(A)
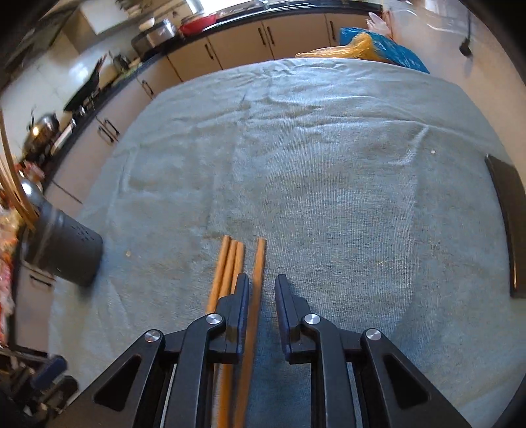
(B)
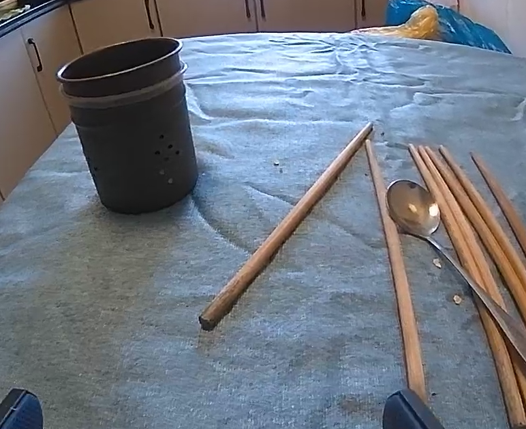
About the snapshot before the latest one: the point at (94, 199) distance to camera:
25.6cm
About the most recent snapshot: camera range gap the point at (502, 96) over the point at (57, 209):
14.9cm
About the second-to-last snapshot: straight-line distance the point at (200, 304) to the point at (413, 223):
17.0cm
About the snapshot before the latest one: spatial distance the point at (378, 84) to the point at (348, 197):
21.4cm
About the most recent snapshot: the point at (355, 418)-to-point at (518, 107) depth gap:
25.6cm
